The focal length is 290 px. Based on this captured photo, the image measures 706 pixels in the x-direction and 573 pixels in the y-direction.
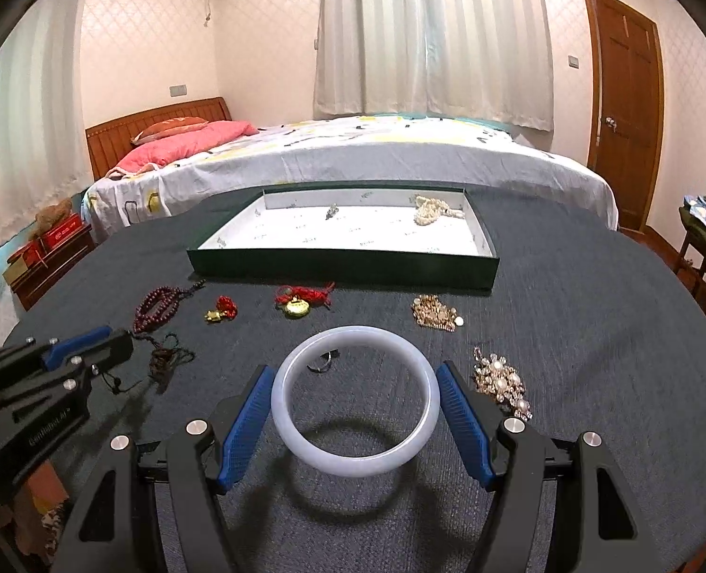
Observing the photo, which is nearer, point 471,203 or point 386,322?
point 386,322

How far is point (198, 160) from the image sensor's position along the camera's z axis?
0.88 meters

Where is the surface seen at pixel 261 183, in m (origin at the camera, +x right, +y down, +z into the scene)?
(-0.239, -0.273, 0.703)

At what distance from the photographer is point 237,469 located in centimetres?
6.6

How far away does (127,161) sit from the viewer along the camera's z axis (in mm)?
1041

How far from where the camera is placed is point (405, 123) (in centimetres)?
125.4

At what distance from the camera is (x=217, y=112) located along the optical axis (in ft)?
6.15

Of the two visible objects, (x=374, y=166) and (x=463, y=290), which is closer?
(x=463, y=290)

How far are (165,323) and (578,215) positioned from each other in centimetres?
68.7

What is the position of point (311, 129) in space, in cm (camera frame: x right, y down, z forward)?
(-19.8, -74.7, 122.8)

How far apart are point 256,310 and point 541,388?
0.790 ft

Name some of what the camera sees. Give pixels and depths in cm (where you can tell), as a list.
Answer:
- white jade bangle (354, 467)
- gold brooch (434, 313): 22.5 cm
- green tray (342, 264): 26.7 cm
- pearl brooch (503, 385): 15.1 cm

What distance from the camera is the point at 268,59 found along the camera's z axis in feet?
5.43

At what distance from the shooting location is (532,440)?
2.40 inches

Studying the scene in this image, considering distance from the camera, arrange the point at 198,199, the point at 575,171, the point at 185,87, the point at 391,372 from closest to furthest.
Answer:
the point at 391,372 < the point at 575,171 < the point at 198,199 < the point at 185,87

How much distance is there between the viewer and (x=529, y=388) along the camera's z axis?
0.16m

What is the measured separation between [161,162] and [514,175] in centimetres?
132.9

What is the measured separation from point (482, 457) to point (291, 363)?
0.281 feet
